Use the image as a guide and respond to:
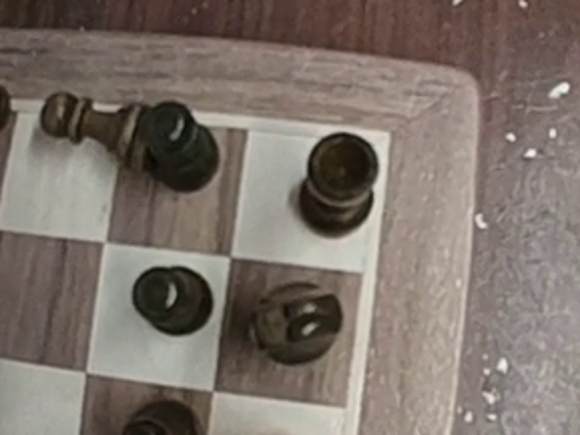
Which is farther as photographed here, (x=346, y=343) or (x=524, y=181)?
(x=524, y=181)

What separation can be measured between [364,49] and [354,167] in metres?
0.076

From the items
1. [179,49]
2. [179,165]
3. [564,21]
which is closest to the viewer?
[179,165]

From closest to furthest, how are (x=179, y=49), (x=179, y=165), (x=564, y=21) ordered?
1. (x=179, y=165)
2. (x=179, y=49)
3. (x=564, y=21)

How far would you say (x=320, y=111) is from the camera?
159 mm

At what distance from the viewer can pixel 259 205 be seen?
0.507ft

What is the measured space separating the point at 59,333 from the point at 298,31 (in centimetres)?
10.7

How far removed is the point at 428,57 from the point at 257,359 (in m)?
0.100

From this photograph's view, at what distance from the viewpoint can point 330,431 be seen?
14.4cm

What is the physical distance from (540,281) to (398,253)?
0.050m

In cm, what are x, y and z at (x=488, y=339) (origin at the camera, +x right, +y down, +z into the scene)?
(5.3, 3.2, 17.2)

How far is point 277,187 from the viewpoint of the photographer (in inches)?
6.12

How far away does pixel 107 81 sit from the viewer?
162 millimetres

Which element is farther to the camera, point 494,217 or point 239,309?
point 494,217

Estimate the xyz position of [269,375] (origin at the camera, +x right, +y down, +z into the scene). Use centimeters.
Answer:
(-0.4, 3.5, 14.7)

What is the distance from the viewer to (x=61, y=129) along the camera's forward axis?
0.477 ft

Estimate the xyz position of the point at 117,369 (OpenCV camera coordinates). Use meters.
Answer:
(-0.039, 0.034, 0.147)

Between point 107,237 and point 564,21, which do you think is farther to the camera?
point 564,21

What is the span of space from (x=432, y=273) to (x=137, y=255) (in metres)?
0.068

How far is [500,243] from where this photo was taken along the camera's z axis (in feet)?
0.580

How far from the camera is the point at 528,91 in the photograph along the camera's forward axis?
0.611 ft

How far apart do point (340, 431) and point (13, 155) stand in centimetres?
10.3

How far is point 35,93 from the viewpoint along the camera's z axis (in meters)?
0.162
